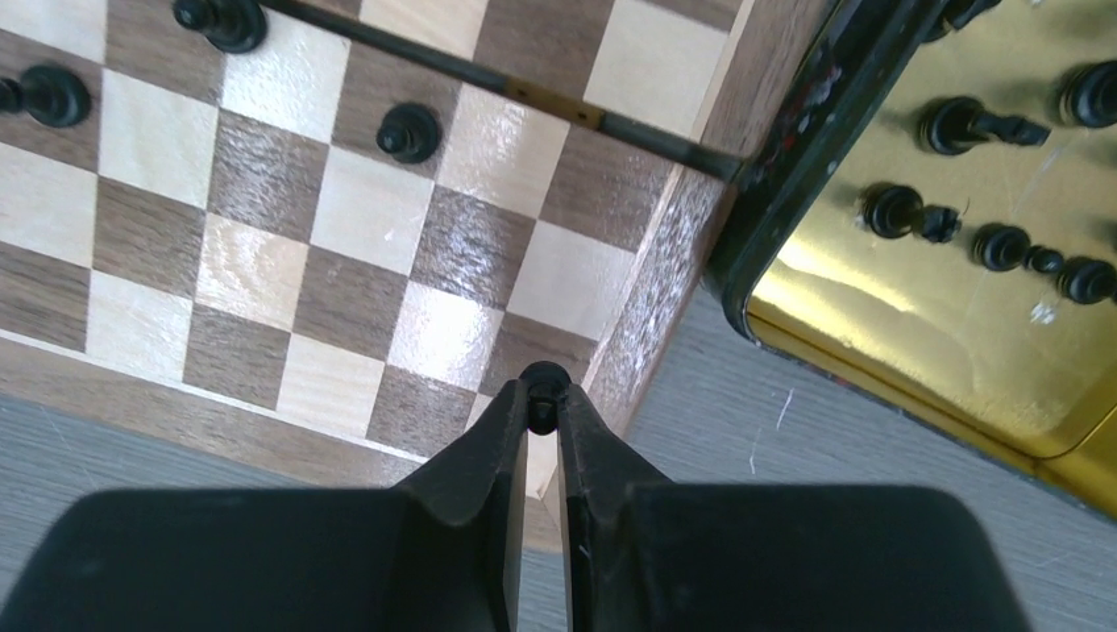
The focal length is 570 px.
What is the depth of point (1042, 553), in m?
0.24
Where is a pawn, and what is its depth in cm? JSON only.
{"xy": [48, 92], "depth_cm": 14.5}
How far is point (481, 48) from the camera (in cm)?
14.9
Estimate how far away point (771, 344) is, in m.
0.15
